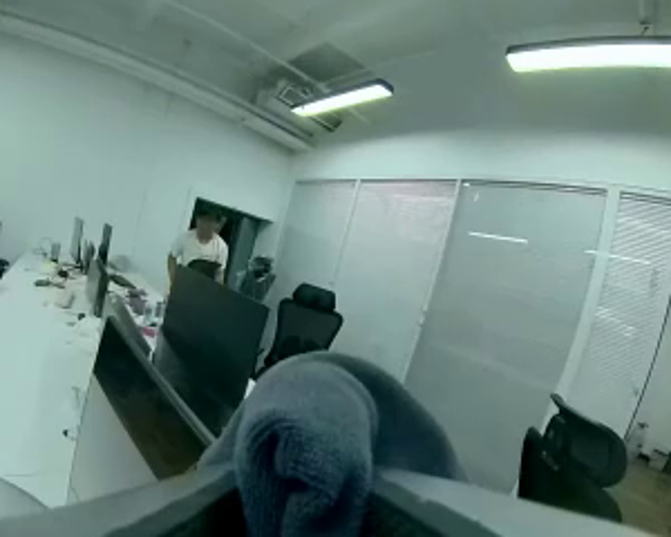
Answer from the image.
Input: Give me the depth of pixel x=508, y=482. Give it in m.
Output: ~2.02 metres
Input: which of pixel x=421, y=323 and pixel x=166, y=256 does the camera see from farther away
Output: pixel x=166, y=256
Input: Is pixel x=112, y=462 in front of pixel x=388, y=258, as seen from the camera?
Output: yep
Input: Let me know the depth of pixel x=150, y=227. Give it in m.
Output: ~3.52 metres
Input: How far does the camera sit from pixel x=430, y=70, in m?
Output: ~3.18 metres
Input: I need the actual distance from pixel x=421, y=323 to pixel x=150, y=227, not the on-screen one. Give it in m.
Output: ~3.07 metres
